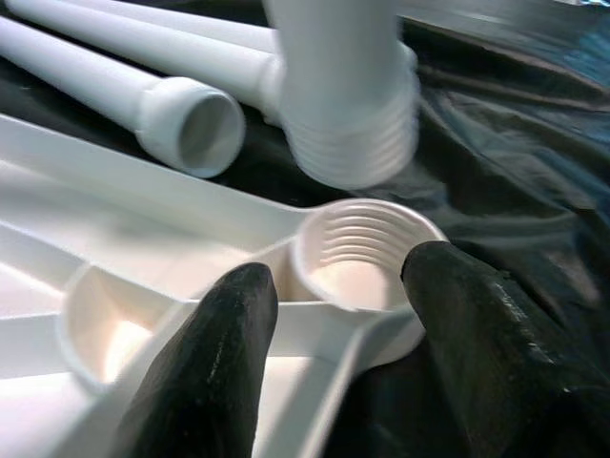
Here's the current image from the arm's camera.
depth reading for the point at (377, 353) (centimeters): 12.6
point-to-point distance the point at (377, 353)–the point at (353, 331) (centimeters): 1.5
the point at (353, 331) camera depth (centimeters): 11.8
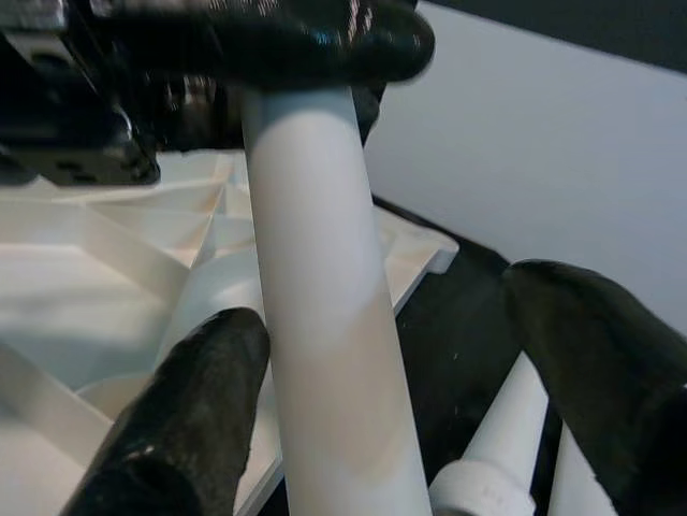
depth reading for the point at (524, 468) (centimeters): 26.1
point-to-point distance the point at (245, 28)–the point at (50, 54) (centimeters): 3.4
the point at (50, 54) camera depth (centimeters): 7.6
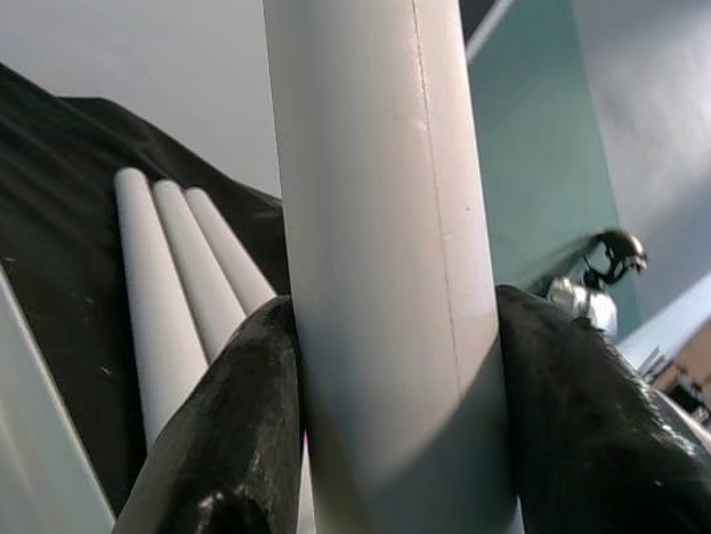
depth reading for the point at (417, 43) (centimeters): 8.2
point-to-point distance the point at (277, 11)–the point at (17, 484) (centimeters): 15.8
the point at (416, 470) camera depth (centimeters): 7.6
